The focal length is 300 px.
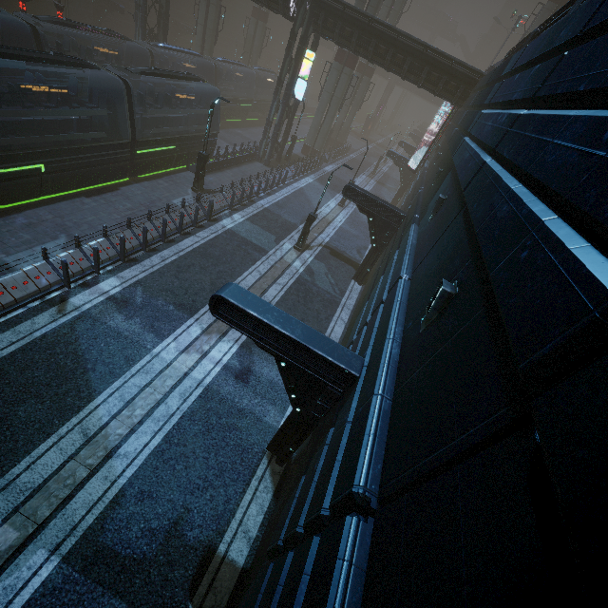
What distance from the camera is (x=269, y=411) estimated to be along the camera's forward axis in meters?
10.4

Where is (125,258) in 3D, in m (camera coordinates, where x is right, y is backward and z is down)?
(-7.63, -13.02, -1.93)

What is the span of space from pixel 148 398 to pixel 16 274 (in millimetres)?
5963

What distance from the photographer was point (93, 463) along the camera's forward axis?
7621 millimetres

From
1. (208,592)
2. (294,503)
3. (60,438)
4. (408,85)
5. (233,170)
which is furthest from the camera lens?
(408,85)

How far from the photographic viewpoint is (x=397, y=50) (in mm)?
20594

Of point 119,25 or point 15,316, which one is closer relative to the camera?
point 15,316

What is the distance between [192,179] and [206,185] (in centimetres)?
104

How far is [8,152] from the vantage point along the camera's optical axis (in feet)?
38.3

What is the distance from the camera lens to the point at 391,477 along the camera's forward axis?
11.1 ft

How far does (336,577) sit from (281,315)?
4.53 m

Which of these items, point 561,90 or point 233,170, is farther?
point 233,170

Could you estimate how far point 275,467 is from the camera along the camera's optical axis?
9.20 metres

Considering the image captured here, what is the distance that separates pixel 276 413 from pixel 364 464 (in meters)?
7.07

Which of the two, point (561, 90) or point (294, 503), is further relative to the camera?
point (294, 503)

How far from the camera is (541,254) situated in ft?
8.59

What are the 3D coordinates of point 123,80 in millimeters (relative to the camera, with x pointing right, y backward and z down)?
(-8981, -15086, -11102)

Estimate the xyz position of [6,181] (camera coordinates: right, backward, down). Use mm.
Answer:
(-11863, -12109, -4863)

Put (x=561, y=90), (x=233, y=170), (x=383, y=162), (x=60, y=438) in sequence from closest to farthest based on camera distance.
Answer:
1. (x=561, y=90)
2. (x=60, y=438)
3. (x=233, y=170)
4. (x=383, y=162)

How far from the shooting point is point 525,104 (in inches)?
243

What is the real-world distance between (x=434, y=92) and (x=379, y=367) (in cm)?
2385

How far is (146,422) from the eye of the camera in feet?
28.9

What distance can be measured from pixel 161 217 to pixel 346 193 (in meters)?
9.52
